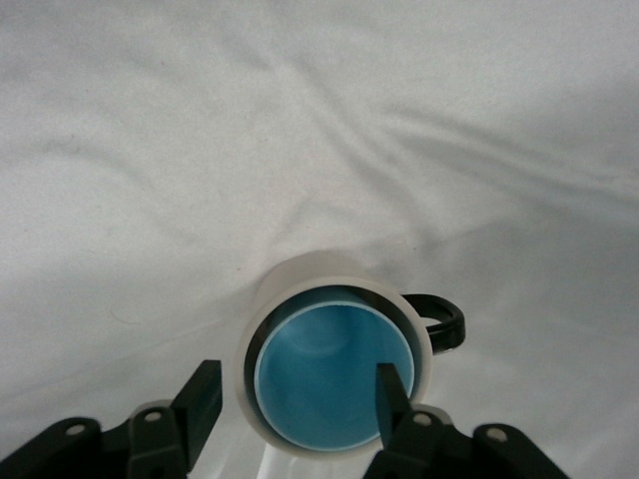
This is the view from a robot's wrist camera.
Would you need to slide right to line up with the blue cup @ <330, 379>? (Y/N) Y
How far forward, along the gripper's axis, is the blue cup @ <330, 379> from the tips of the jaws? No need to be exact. Approx. 0.06 meters
